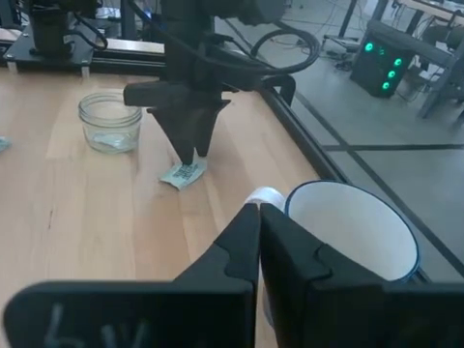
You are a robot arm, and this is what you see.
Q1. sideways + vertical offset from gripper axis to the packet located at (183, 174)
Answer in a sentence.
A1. The gripper should go 6.5 cm to the left and 7.5 cm down.

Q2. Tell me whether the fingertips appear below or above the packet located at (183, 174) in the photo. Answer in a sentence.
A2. In the photo, the fingertips are below the packet located at (183, 174).

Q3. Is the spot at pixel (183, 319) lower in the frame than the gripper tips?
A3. Yes.

